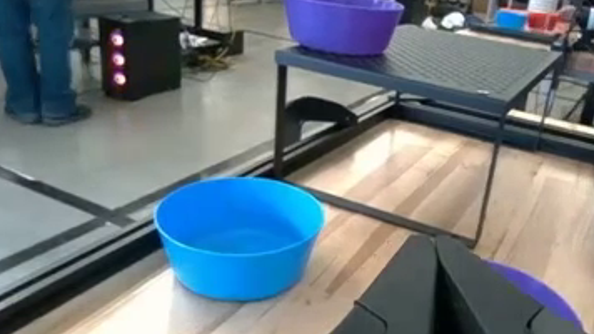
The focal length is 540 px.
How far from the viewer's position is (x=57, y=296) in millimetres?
362

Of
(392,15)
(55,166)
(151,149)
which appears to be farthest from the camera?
(151,149)

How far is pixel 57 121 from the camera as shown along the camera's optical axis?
2669 mm

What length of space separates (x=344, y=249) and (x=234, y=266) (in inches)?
4.45

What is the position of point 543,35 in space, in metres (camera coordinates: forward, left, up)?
(1.610, -0.775, 0.416)

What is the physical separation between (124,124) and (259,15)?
1.778m

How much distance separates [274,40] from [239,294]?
376.0 cm

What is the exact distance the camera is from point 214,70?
372.5cm

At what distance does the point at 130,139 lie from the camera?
8.508 feet

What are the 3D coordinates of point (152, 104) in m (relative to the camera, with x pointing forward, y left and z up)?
(3.052, 0.746, 0.331)

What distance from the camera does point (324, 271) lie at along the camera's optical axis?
40.7 cm

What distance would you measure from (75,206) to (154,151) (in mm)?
509

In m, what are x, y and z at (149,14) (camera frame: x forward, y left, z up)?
(3.074, 0.768, 0.815)

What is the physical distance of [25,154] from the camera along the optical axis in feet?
7.820

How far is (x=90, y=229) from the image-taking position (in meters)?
1.905

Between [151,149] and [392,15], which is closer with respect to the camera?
[392,15]

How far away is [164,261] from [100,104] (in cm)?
276.2

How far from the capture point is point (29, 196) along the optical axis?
2.098 m

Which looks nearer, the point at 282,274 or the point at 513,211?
the point at 282,274

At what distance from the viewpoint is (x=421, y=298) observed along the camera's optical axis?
0.075m

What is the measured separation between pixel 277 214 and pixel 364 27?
183 millimetres

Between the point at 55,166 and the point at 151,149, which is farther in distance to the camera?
the point at 151,149

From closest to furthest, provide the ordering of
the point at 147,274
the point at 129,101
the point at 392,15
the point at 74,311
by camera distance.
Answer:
the point at 74,311
the point at 147,274
the point at 392,15
the point at 129,101
